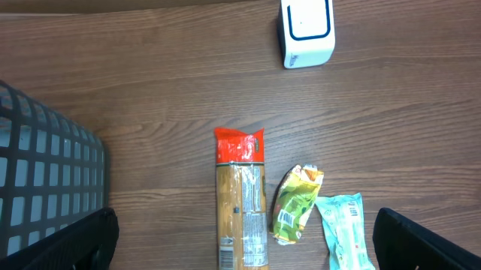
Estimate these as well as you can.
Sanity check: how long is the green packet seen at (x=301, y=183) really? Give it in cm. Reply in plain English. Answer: 13.6cm, roughly.
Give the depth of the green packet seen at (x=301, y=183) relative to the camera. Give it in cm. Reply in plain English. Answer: 40.6cm.
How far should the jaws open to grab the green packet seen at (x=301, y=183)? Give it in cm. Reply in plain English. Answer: Maybe 5.9cm.
